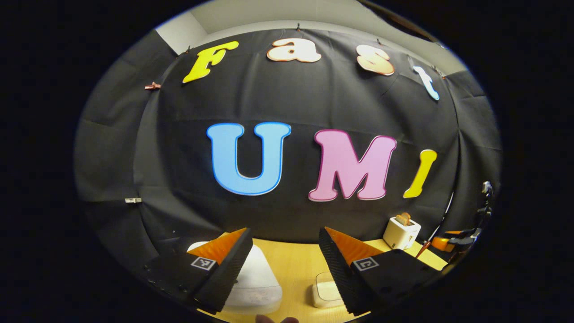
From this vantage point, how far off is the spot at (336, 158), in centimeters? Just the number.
49.6
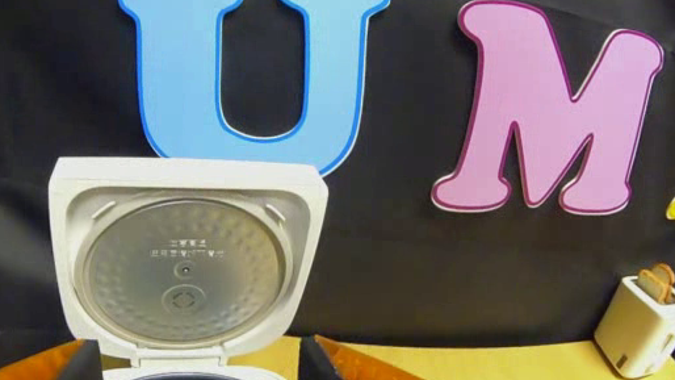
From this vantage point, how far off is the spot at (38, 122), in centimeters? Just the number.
51.7
